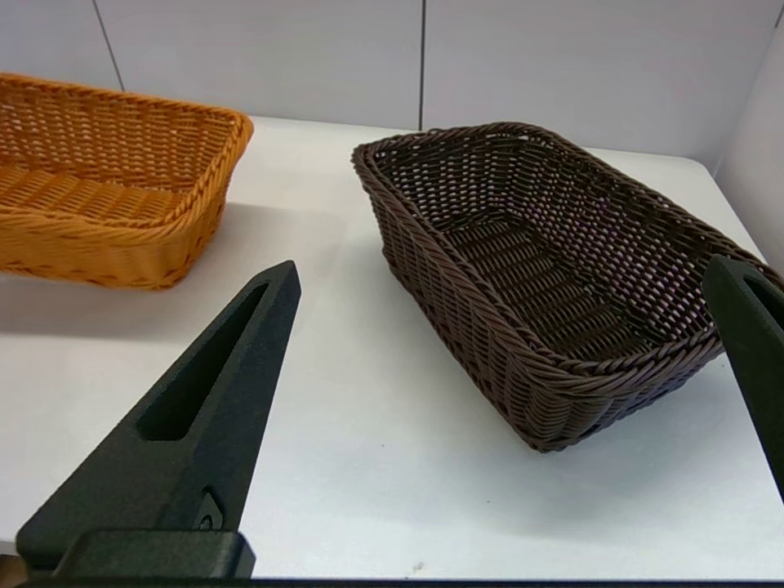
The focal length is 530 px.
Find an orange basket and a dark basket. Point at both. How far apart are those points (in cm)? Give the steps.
Orange basket: pixel (68, 188), depth ≈ 48.7 cm
Dark basket: pixel (549, 269), depth ≈ 45.2 cm
Offset across the image ≈ 44.7 cm
Depth offset = 48.7 − 45.2 = 3.5 cm
Distance = √(offset across the image² + depth offset²) = √(44.7² + 3.5²) = 44.8 cm
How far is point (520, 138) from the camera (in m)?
0.474
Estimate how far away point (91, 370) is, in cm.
35.3
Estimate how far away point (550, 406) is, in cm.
27.4
